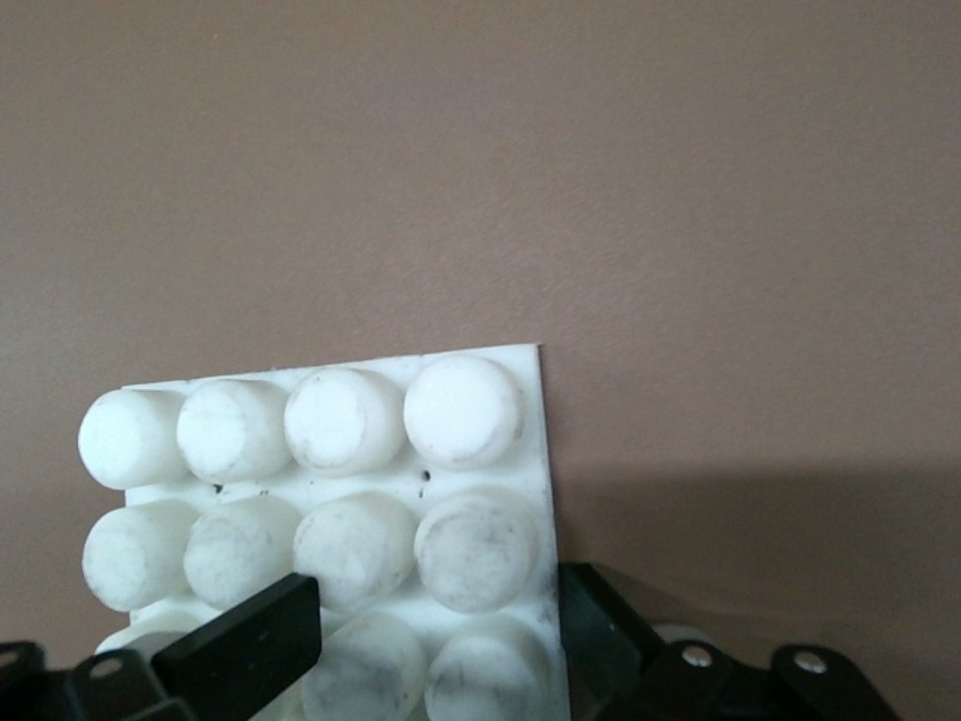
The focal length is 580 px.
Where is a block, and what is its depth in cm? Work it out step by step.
Position in the image: (388, 479)
Endpoints: (84, 567), (554, 531)
Size in pixels = √((554 - 84)² + (567 - 531)²) = 471 px
Real size ≈ 12.0 cm
Distance = focal length × real size / size in pixels = 580 × 12.0 / 471 = 14.8 cm
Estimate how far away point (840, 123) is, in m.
0.14
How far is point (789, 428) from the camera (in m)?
0.13
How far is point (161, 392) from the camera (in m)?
0.16
